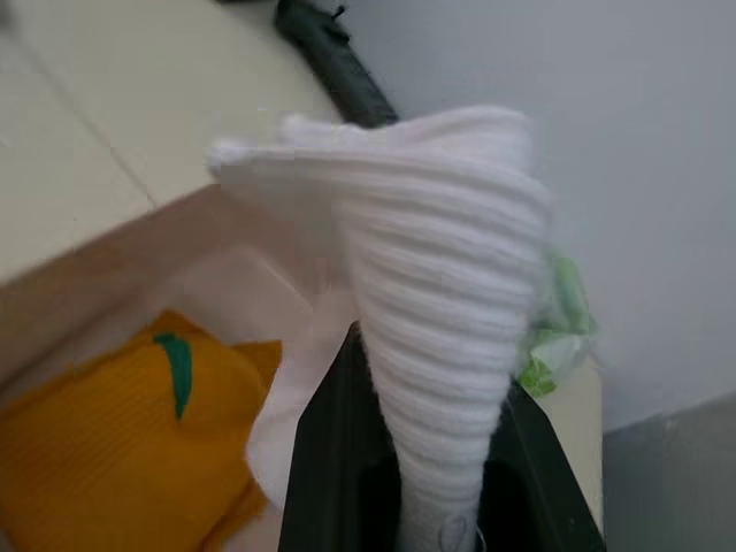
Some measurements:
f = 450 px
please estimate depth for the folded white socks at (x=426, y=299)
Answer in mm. 57
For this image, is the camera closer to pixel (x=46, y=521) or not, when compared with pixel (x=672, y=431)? Yes
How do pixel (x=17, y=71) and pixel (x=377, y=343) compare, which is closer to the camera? pixel (x=377, y=343)
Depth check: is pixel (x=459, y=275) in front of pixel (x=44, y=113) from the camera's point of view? Yes
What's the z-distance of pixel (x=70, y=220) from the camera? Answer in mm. 218
